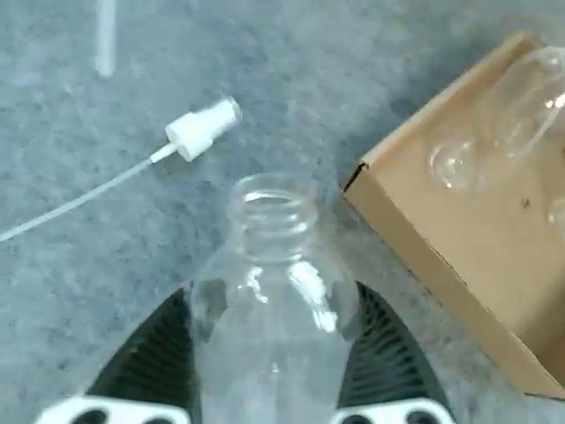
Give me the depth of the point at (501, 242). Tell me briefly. About 9.6 in from the camera.
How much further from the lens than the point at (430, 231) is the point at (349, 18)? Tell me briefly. 1.7 in farther.
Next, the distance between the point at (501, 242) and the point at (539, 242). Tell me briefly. Around 1.0 in, point to point.
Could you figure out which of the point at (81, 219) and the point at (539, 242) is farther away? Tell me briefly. My answer is the point at (539, 242).
